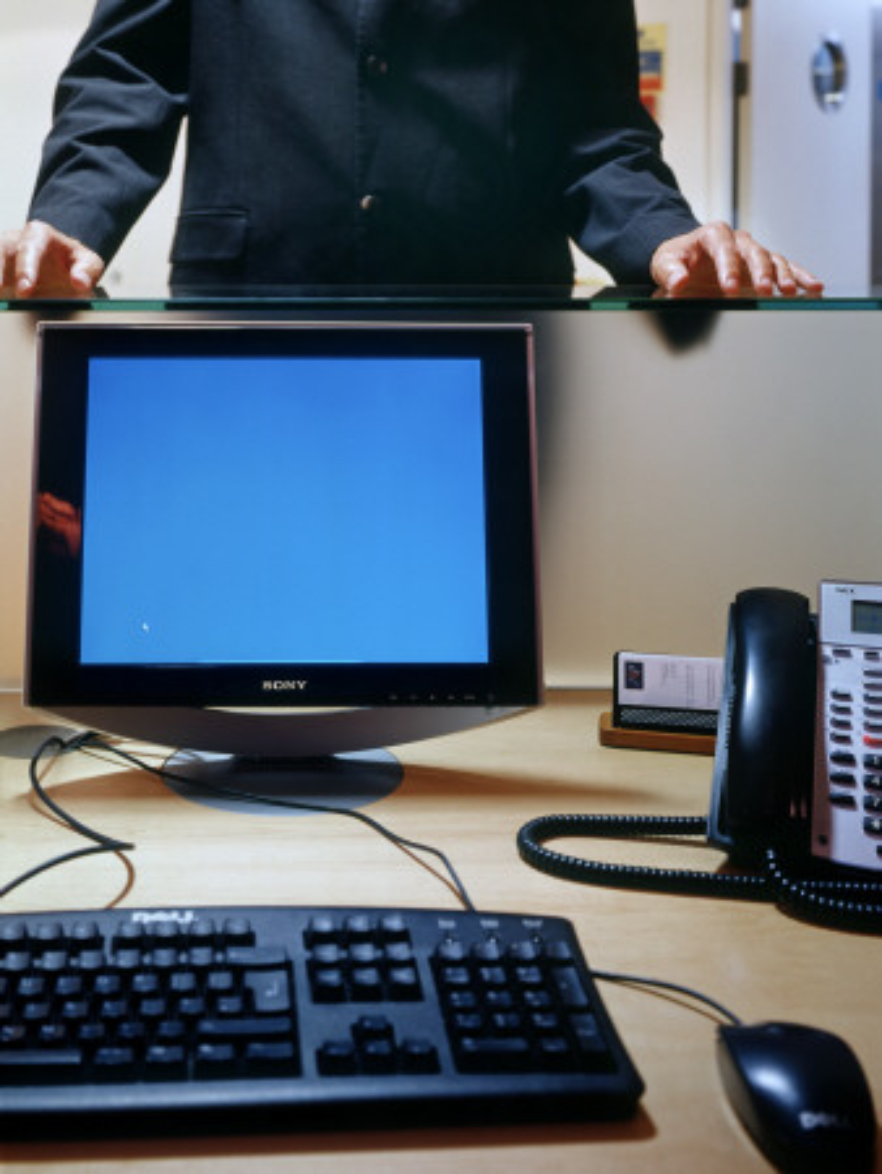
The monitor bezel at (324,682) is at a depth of 1.34 m.
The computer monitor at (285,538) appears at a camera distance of 1.35 m.
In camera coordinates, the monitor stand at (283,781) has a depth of 1.37 m.
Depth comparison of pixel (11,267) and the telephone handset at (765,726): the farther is pixel (11,267).
